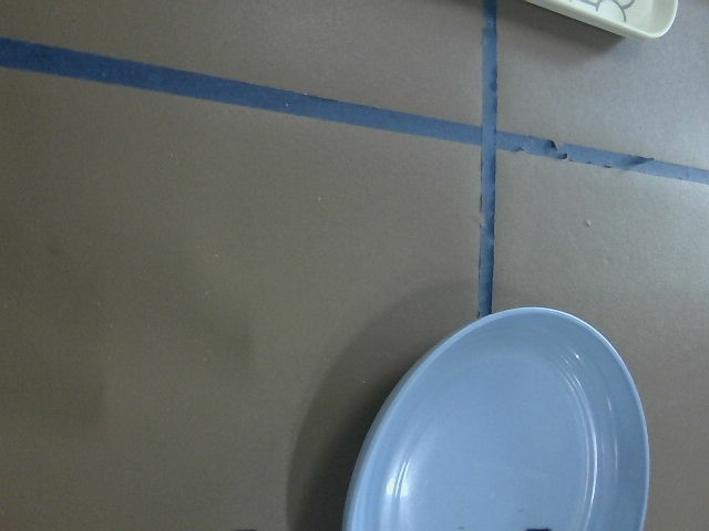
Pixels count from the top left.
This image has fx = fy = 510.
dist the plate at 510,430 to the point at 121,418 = 7 inches
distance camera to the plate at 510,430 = 11 inches
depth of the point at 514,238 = 11 inches
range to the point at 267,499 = 8 inches
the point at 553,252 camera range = 11 inches
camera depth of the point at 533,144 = 11 inches
